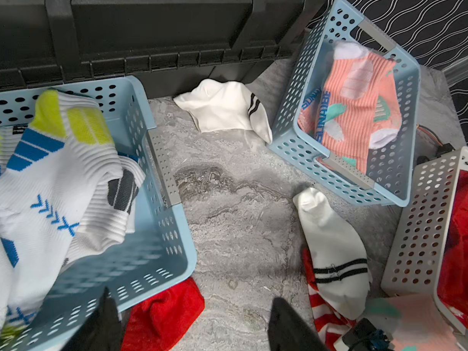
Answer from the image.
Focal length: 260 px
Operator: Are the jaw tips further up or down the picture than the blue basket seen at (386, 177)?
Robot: down
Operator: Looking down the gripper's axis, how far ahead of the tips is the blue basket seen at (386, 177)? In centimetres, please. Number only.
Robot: 30.3
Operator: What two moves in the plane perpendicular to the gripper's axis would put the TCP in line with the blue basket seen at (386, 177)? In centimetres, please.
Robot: right: 30.9; down: 11.3
